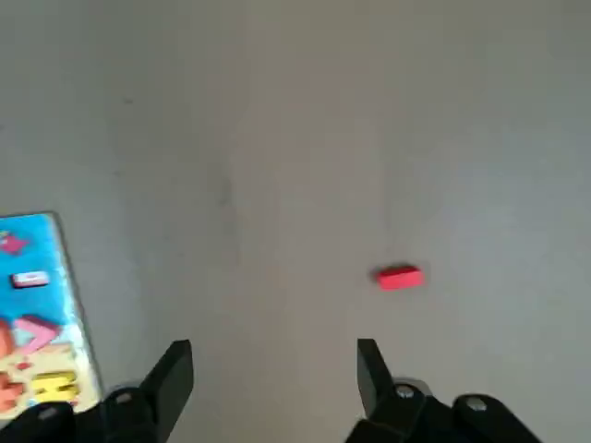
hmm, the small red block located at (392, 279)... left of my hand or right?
Right!

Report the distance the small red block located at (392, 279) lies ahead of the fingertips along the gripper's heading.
About 11.8 cm.

